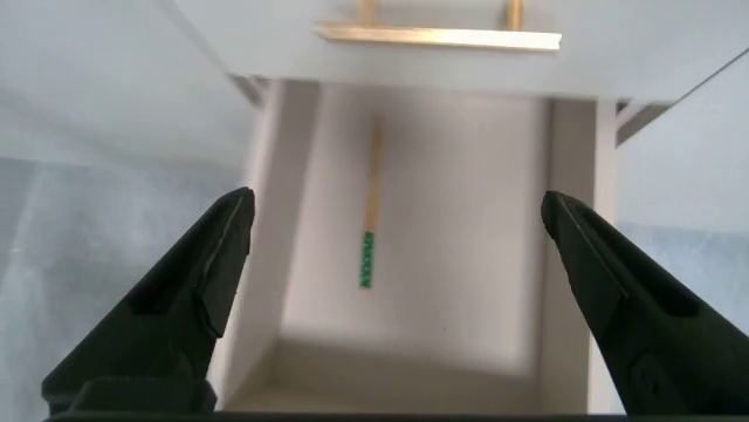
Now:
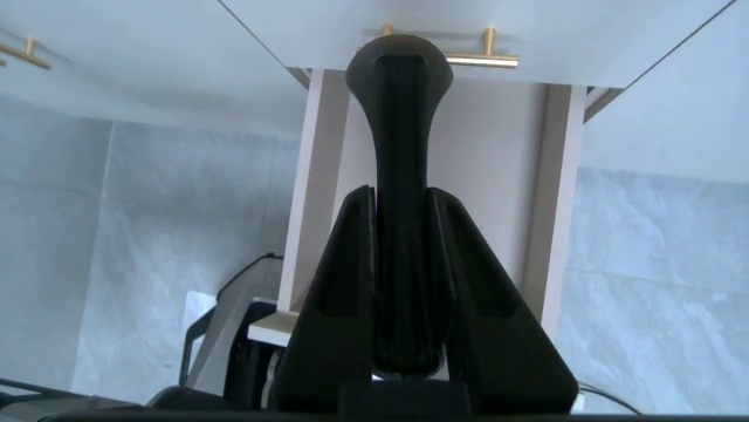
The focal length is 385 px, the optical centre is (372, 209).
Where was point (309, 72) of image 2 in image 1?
[262, 84]
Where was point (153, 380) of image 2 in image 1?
out of view
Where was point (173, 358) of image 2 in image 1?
out of view
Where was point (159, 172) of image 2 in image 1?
[90, 223]
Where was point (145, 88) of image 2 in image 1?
[56, 110]
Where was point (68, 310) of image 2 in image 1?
out of view
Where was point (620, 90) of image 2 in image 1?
[667, 106]
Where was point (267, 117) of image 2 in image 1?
[215, 154]
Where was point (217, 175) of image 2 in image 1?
[159, 226]
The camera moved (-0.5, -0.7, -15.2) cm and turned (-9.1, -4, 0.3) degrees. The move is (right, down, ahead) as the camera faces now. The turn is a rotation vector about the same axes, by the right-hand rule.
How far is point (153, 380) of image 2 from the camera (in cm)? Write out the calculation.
In image 1: out of view, so can't triangulate
Depth by eye: about 121.3 cm
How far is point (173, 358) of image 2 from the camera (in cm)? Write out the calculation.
In image 1: out of view, so can't triangulate
Depth by eye: about 119.8 cm
